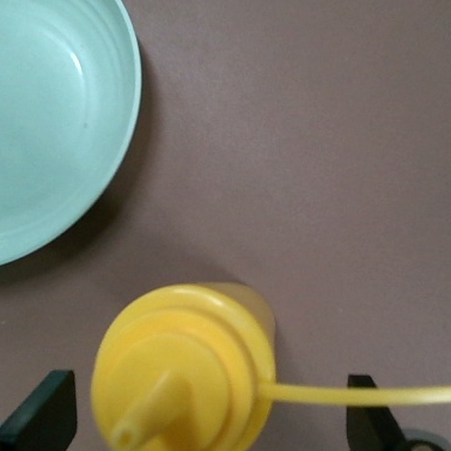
<question>What's the approach distance from the fingertips to the mint-green plate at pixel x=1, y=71? Round it.</question>
<answer>about 0.13 m</answer>
<question>how far is the hand from the yellow plastic squeeze bottle at the finger tips
Round it.</question>
<answer>about 0.06 m</answer>
<question>For alignment with the mint-green plate, would you move the gripper left or right?</question>
<answer>left</answer>
